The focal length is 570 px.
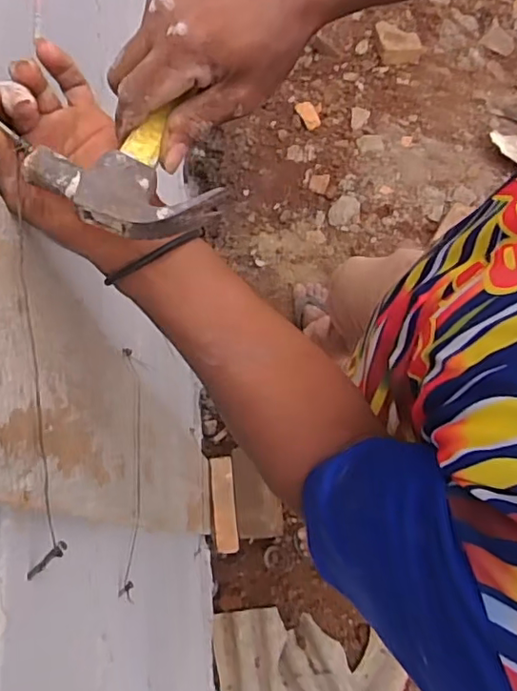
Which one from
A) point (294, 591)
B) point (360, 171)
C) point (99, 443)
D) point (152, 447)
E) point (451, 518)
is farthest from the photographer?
point (360, 171)

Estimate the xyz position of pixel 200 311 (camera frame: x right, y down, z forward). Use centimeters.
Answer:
(-3.8, -2.2, 36.8)

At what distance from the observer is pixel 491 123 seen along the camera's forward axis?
4.889ft

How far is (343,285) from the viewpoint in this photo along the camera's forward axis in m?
0.904

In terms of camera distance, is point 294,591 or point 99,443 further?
point 294,591

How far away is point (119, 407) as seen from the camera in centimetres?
58.8

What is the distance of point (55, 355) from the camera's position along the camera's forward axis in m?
0.403

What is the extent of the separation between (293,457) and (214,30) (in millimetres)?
253

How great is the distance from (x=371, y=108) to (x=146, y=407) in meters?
1.130

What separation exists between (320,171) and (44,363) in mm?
1217

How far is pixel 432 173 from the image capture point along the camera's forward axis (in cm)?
143.5

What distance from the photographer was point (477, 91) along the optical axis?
1522mm

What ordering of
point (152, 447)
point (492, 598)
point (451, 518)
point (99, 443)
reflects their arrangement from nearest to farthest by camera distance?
1. point (492, 598)
2. point (451, 518)
3. point (99, 443)
4. point (152, 447)

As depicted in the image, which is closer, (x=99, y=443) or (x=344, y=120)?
(x=99, y=443)

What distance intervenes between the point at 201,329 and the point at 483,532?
0.222m

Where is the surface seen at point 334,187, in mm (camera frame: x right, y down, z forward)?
(193, -401, 1448)

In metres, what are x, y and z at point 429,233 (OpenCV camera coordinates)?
(0.421, -0.276, 1.403)

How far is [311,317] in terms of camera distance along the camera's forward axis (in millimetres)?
1324

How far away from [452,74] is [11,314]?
152.5cm

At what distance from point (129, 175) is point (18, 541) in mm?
238

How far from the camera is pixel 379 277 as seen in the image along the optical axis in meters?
0.819

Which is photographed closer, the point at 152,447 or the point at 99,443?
the point at 99,443

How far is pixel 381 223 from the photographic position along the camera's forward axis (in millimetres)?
1411
